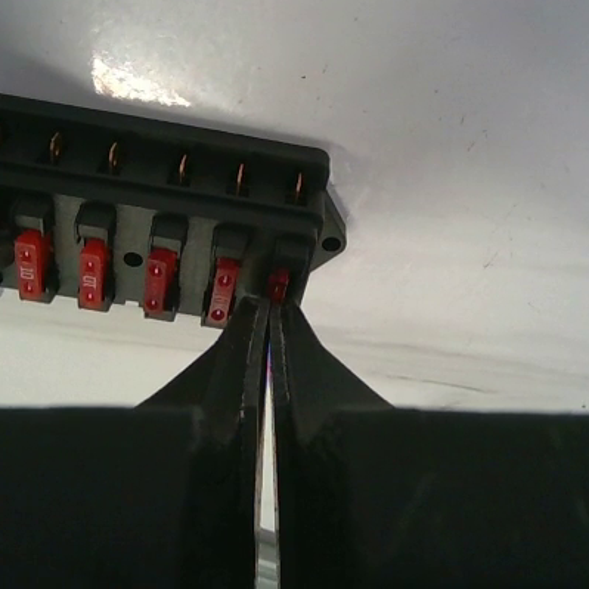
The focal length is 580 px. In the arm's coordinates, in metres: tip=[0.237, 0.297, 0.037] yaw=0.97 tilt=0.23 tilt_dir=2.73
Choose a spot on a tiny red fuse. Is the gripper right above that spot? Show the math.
Tiny red fuse: at (226, 267)
Going straight down, the gripper lands at: (265, 231)
Error right in the image: about -0.007 m
Error up in the image: about 0.014 m (measured parallel to the ground, though from here the point appears below the landing spot)
Image right, in the arm's axes = (cos(yaw), sin(yaw)) = (cos(0.97), sin(0.97)) = (0.565, 0.825)
Image up, in the arm's axes = (-sin(yaw), cos(yaw)) = (-0.825, 0.565)
Move = error right * image right + error up * image up = -0.007 * (0.565, 0.825) + 0.014 * (-0.825, 0.565) = (-0.016, 0.002) m
Goal = tip + move = (0.237, 0.297) + (-0.016, 0.002) = (0.221, 0.299) m
Distance to move = sqrt((-0.016)^2 + 0.002^2) = 0.016 m
Lined up (within 0.02 m)? 0.016 < 0.02, so yes
